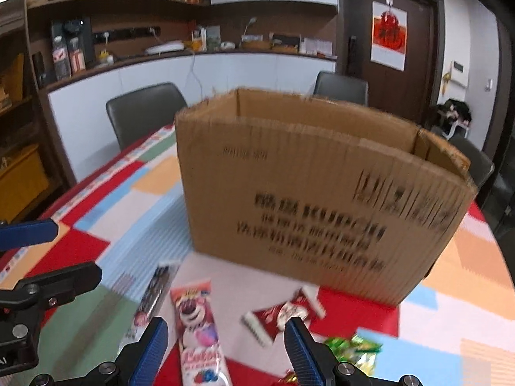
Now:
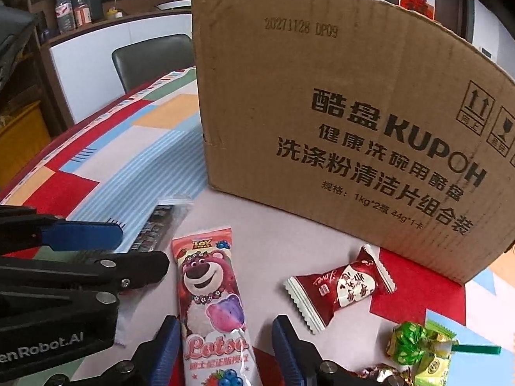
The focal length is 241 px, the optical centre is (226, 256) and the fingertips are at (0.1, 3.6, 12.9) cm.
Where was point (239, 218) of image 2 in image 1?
[216, 272]
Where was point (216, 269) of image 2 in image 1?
[200, 308]
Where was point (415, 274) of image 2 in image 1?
[347, 302]
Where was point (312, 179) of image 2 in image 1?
[261, 246]
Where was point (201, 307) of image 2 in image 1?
[191, 332]
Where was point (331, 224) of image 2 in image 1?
[281, 273]
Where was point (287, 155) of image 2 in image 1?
[244, 232]
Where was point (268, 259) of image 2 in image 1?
[235, 300]
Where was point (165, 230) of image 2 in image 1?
[165, 283]
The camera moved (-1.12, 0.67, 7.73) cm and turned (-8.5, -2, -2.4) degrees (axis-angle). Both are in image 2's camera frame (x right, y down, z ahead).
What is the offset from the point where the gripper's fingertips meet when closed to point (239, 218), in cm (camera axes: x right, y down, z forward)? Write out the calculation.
Same point in image 1: (216, 272)
Lens distortion: small
With the camera's turn undone = (216, 272) rotated by (8.5, 2, 2.4) degrees = (225, 236)
Shift in y = 236 − 218 = 18 px
Pixels from centre = 236 − 256 = -20 px
Depth = (focal length × move down − pixels from centre × move ahead) / shift = (241 × 0.67 − (-20) × 7.73) / 18 = (161.47 − (-154.6)) / 18 = 316.07 / 18 = 17.6 cm
Right of the camera = (x − centre x) × depth / focal length = (239 − 226) × 17.6 / 241 = 0.9 cm
Down from the camera = (y − centre y) × depth / focal length = (218 − 256) × 17.6 / 241 = -2.8 cm
From the fingertips = (right, down, depth) − fingertips = (0.9, -2.8, 17.6) − (0.1, 3.6, 12.9) = (0.8, -6.4, 4.7) cm
Between the fingers? no
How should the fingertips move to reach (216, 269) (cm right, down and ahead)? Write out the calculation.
Same point in image 1: (200, 308)
Lens distortion: small
With the camera's turn undone = (200, 308) rotated by (8.5, 2, 2.4) degrees = (208, 270)
Shift in x = 208 − 216 = -8 px, too small to triangulate
Depth by eye ≈ 13.4 cm
Right of the camera = (x − centre x) × depth / focal length = (216 − 226) × 13.4 / 241 = -0.6 cm
Down from the camera = (y − centre y) × depth / focal length = (269 − 256) × 13.4 / 241 = 0.7 cm
From the fingertips = (right, down, depth) − fingertips = (-0.6, 0.7, 13.4) − (0.1, 3.6, 12.9) = (-0.7, -2.9, 0.5) cm
Between the fingers? no
